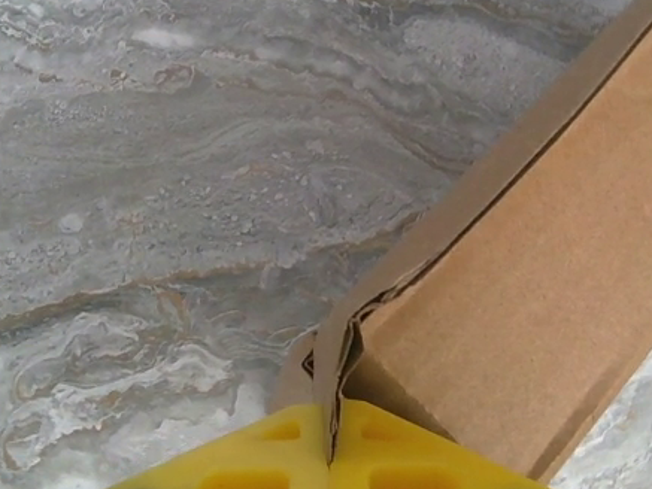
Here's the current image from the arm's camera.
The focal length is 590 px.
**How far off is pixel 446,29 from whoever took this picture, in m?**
About 0.343 m

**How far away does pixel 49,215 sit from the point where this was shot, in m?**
About 0.275 m

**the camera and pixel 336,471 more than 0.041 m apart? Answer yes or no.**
Yes

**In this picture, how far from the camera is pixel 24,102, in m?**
About 0.292 m

